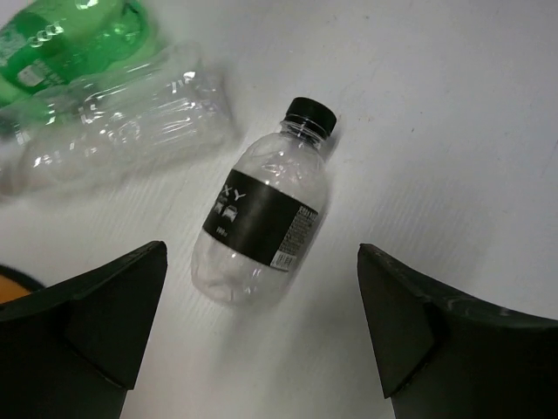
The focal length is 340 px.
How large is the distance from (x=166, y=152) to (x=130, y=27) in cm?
8.8

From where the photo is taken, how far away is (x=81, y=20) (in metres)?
0.226

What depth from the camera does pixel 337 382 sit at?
0.236 m

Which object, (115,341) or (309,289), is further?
(309,289)

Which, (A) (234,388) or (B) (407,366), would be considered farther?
(A) (234,388)

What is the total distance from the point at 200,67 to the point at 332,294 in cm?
19.6

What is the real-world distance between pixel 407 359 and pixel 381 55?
0.730 feet

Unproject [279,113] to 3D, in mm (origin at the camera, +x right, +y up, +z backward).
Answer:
(5, 73, -253)

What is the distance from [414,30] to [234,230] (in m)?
0.195

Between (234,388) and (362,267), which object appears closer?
(362,267)

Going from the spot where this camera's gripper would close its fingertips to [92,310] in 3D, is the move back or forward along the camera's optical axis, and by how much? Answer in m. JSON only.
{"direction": "back", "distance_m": 0.057}

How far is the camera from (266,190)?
7.73 inches

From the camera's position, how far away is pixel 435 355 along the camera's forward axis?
3.00 inches

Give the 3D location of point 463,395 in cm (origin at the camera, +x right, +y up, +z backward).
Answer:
(3.8, -3.6, -6.7)

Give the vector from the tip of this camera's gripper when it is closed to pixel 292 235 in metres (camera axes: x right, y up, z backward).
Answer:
(0.017, 0.004, -0.054)

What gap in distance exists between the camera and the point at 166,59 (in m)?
0.265

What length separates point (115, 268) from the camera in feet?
0.362

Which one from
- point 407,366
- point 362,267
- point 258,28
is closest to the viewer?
point 407,366

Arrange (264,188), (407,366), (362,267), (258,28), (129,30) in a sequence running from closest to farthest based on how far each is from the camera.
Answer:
1. (407,366)
2. (362,267)
3. (264,188)
4. (129,30)
5. (258,28)

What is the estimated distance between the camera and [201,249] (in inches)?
8.35

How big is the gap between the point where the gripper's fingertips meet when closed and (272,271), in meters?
0.060

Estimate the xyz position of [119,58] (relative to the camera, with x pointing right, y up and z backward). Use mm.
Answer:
(-113, 114, -251)

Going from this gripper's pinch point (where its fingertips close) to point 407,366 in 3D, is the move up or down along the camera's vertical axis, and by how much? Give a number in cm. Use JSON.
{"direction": "down", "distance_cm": 2.5}

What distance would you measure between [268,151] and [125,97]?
0.448ft

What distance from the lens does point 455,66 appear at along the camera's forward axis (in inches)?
9.47

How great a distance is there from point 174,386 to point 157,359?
2.3cm

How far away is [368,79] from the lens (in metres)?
0.247
